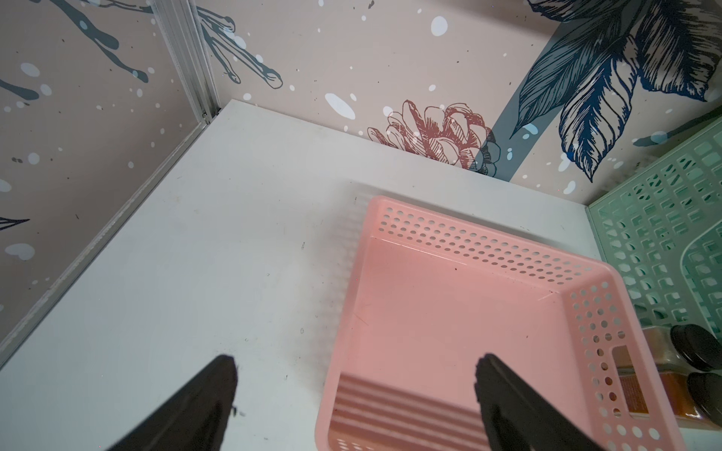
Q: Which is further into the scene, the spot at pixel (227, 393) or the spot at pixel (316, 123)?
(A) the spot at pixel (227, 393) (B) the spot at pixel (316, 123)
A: B
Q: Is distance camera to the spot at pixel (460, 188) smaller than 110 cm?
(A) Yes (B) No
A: A
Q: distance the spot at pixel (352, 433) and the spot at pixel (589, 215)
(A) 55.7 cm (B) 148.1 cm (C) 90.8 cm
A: A
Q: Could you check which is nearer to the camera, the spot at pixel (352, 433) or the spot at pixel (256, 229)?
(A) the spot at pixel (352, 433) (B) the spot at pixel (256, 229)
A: A
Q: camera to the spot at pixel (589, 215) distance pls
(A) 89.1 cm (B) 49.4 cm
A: B
